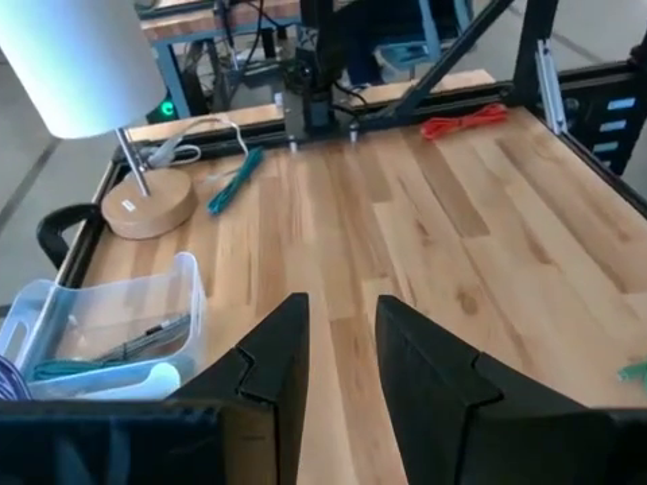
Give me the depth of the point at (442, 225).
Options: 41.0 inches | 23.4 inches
23.4 inches
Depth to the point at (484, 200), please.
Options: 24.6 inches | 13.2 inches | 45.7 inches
24.6 inches
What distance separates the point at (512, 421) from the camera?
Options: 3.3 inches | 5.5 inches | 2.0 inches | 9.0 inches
2.0 inches
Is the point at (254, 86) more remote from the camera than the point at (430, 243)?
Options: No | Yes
Yes
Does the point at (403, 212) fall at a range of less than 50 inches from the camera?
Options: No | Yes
Yes
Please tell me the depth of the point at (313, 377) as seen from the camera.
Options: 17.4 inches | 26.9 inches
17.4 inches
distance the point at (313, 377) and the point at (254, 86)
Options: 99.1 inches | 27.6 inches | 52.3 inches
99.1 inches
